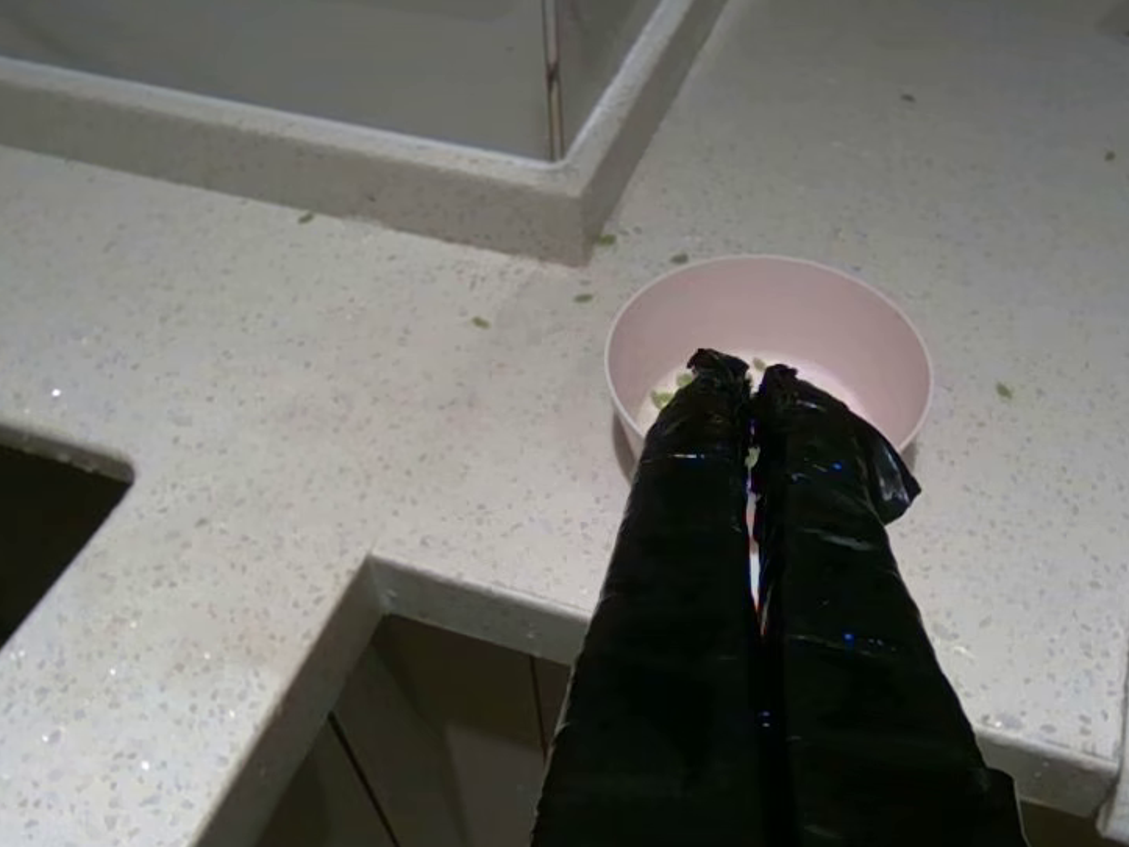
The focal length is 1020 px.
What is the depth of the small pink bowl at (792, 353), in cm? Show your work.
Physical span ≈ 12.2 cm
Endpoints: (606, 355), (926, 353)
Span in pixels = √((926 − 606)² + (355 − 353)²) = 320 px
Distance from the camera = focal length × physical span / span in pixels = 1020 × 12.2 / 320 = 38.9 cm
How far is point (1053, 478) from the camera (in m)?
0.402
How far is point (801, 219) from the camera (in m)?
0.501
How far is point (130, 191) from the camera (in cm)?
48.9
